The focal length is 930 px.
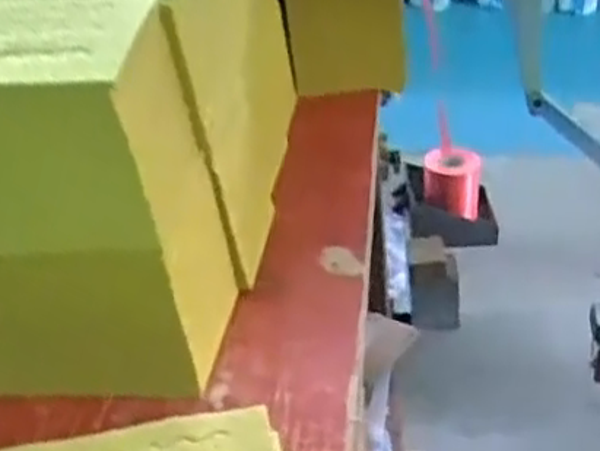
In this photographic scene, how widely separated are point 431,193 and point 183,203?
58.44 inches

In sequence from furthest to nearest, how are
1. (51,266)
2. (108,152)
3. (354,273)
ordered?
1. (354,273)
2. (51,266)
3. (108,152)

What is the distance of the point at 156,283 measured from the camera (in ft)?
1.849

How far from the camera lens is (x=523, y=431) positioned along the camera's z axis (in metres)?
1.776

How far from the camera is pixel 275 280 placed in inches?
27.63

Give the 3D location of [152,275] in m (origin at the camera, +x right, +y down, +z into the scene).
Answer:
(-0.085, 0.030, 0.560)

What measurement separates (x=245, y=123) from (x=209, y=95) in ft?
0.244

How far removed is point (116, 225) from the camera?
537 mm

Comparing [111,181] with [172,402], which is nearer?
[111,181]

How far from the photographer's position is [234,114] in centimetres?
71.4

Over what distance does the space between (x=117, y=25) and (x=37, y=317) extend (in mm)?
180

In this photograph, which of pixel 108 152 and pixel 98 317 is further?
pixel 98 317

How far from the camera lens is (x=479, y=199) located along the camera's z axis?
2090 millimetres

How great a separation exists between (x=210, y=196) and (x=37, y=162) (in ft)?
0.500

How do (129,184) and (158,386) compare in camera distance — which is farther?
(158,386)

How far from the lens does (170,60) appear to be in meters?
0.589

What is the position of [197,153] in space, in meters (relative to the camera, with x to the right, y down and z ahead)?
(-0.065, -0.046, 0.631)

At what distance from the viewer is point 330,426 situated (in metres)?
0.562

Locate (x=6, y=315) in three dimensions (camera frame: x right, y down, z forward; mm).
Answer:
(-174, 56, 582)

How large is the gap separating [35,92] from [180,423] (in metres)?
0.182

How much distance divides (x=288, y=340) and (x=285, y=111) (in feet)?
0.787

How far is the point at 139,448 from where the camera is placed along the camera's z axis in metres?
0.491

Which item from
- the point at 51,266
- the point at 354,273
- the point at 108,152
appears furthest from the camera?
the point at 354,273
